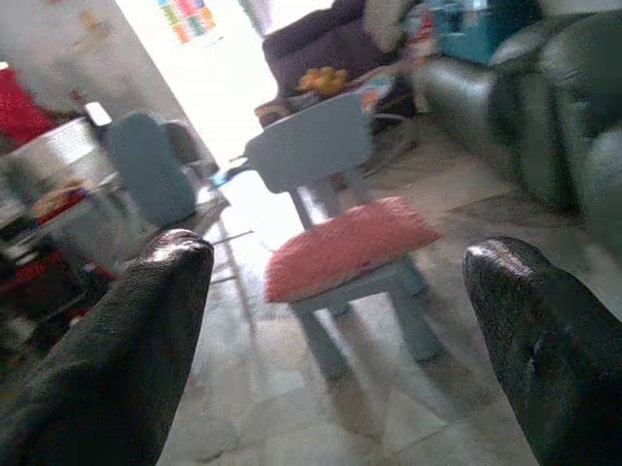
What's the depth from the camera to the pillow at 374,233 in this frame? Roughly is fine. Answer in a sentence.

Seen from the camera, the pillow at 374,233 lies at a depth of 93 cm.

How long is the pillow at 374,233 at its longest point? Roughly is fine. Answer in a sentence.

Judging from the image, the pillow at 374,233 is about 40 cm long.

